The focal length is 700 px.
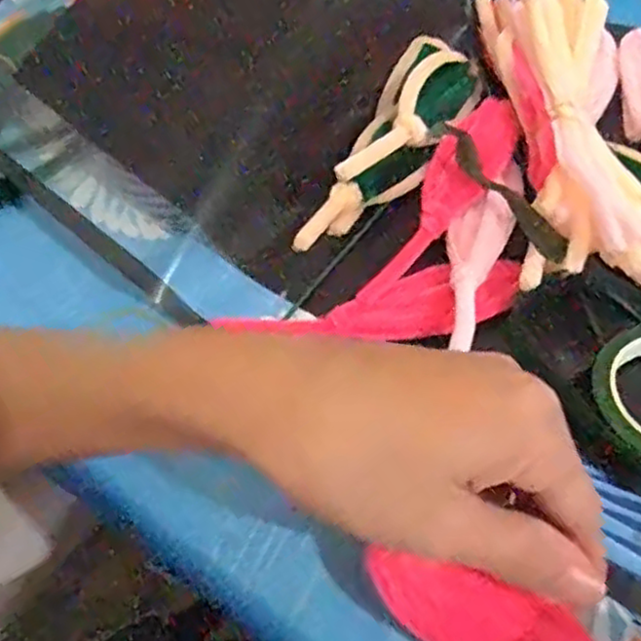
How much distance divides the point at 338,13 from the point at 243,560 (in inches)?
10.19

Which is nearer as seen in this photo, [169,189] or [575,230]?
[575,230]

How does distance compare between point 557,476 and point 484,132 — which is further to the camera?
point 484,132

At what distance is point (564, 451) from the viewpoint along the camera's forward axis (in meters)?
0.19

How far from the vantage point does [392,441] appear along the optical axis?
0.604 ft

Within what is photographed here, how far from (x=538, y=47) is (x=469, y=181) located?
6.8cm

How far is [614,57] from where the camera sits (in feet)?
1.14

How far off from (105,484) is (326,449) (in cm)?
12.1

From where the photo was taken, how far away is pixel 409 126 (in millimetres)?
303

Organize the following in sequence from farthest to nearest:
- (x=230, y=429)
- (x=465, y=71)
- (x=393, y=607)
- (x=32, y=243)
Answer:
(x=465, y=71), (x=32, y=243), (x=393, y=607), (x=230, y=429)

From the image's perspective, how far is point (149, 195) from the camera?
1.040 feet

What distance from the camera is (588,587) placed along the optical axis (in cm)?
19.6

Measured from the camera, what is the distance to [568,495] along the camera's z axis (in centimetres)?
19.8

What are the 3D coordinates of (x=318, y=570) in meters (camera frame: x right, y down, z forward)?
(-0.001, 0.084, 0.239)

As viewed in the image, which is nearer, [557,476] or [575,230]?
[557,476]

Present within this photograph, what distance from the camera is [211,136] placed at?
0.32 m

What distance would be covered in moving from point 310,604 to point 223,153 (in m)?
0.20

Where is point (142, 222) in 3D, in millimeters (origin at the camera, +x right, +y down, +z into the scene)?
(-81, -44, 314)

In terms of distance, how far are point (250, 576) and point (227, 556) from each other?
11 mm

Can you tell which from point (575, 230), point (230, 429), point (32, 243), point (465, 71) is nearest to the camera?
point (230, 429)

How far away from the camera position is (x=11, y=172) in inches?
12.69

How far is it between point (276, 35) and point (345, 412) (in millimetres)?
222

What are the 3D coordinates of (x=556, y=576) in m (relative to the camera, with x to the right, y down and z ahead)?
(0.064, 0.070, 0.193)
